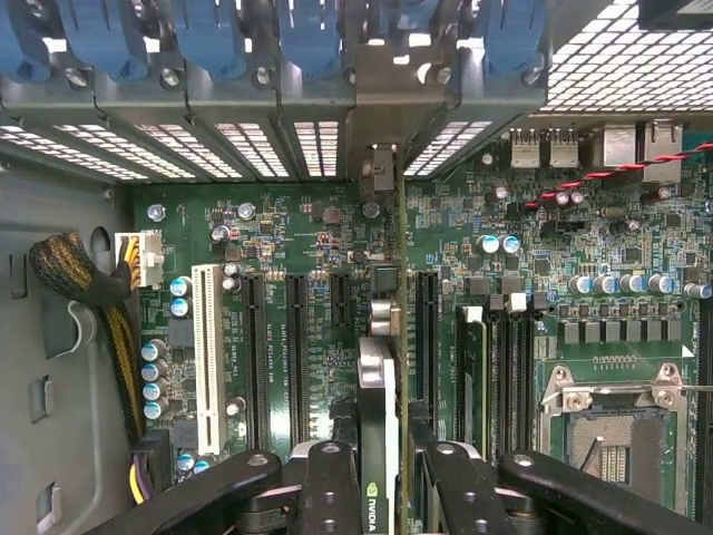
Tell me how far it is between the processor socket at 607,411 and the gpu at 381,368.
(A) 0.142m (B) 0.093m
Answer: A
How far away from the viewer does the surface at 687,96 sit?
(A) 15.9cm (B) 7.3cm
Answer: A
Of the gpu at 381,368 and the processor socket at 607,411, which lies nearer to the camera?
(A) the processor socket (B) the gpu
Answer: B
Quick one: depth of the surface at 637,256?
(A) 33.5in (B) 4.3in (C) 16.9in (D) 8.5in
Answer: D
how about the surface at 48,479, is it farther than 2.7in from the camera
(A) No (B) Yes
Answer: B
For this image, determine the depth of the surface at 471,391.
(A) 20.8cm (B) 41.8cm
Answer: A
